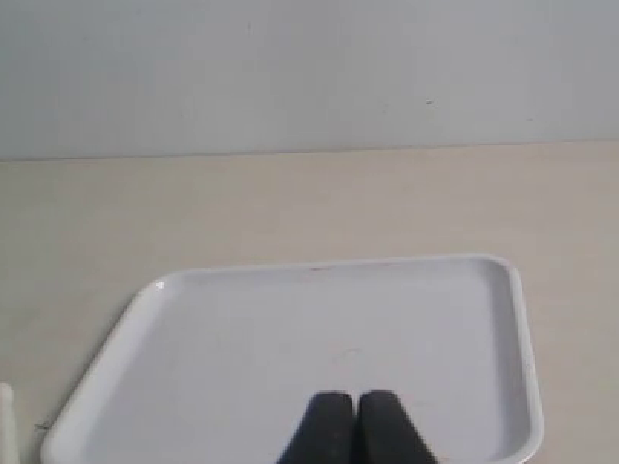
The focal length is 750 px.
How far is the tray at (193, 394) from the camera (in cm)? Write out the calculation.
True size ≈ 26.2 cm
Edges: (86, 373), (532, 365)
Size in pixels = sqrt((532 - 86)^2 + (373 - 365)^2) = 446 px
Distance = focal length * true size / size in pixels = 750 * 26.2 / 446 = 44.1 cm
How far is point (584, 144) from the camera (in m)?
0.666
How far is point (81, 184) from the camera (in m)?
0.737
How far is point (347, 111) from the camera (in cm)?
70.7
